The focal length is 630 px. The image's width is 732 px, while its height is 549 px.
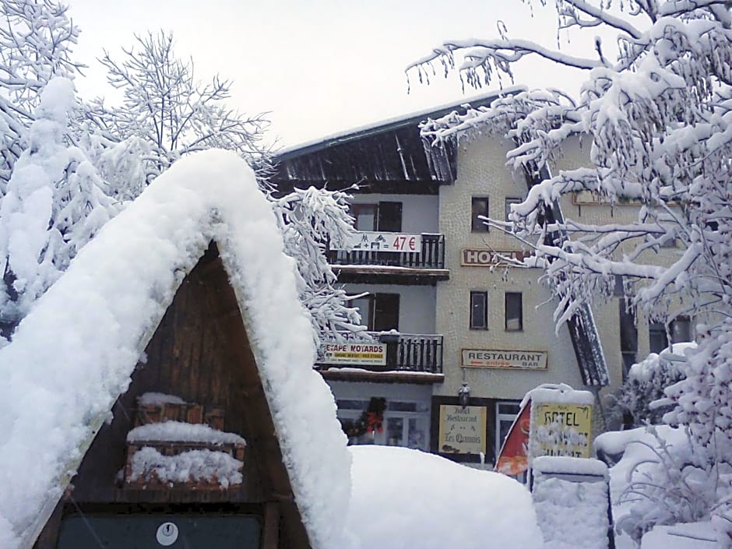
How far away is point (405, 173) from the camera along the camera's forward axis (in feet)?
64.2

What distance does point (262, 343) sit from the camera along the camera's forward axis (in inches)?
90.1

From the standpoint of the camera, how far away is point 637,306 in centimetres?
667

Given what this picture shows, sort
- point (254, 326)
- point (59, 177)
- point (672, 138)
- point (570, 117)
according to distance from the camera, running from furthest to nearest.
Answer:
point (59, 177)
point (570, 117)
point (672, 138)
point (254, 326)

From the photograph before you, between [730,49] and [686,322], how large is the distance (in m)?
16.8

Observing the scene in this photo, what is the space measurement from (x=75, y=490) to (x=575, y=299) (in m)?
6.36

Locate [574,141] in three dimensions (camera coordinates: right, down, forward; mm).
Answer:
(6695, -4280, 20172)

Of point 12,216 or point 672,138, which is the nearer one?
point 672,138

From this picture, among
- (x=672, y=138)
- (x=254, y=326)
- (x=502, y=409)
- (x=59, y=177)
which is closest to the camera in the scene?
(x=254, y=326)

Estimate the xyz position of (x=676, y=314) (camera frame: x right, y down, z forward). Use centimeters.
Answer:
(315, 40, 636)

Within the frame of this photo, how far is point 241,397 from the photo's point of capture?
8.50 ft

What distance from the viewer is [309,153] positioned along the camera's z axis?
63.0ft

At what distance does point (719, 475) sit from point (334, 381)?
547 inches

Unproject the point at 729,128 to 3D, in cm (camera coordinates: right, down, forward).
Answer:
(277, -111, 479)

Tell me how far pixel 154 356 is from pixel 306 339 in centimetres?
61

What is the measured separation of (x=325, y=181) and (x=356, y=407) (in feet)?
22.7

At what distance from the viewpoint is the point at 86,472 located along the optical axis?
2287 millimetres

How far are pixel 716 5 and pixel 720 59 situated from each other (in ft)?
2.33

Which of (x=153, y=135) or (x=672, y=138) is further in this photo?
(x=153, y=135)

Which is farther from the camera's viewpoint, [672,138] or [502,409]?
[502,409]

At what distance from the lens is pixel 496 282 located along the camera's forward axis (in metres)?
19.2

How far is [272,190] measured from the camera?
13172mm

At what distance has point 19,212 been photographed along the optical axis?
7.06 m
